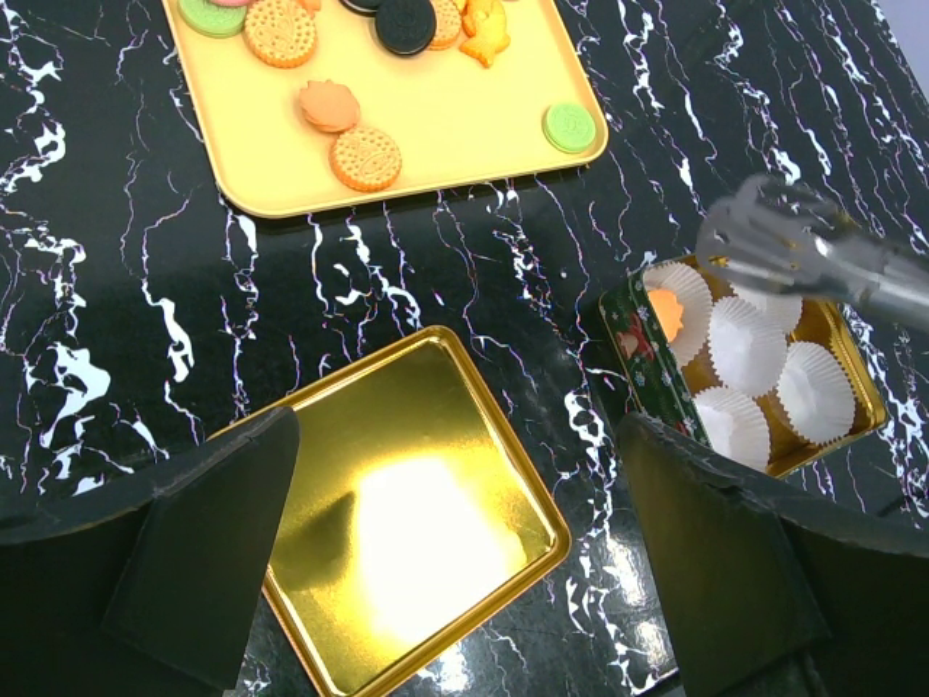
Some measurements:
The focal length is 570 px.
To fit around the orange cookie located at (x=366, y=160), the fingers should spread 4.9 cm.
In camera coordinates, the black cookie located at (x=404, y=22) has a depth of 42.3 cm.
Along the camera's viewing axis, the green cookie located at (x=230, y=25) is 39.0 cm out.
